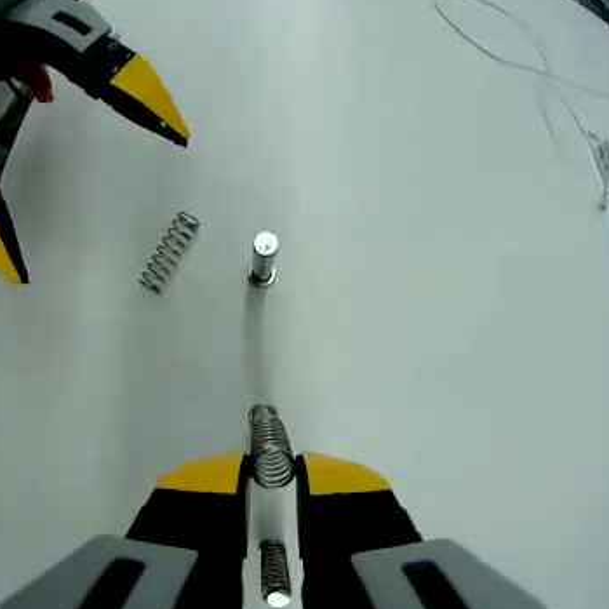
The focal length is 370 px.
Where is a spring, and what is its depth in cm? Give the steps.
Pixel: (157, 274)
Endpoints: (149, 287), (192, 214)
Size in pixels = sqrt((192 - 149)^2 + (287 - 214)^2) = 85 px
Real size ≈ 5.4 cm
Distance from the camera = focal length * real size / size in pixels = 370 * 5.4 / 85 = 23.5 cm
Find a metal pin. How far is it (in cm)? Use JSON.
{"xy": [265, 244], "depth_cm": 16.9}
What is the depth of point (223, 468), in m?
0.089
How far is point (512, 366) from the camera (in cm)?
22.3
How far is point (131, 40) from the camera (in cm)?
26.9
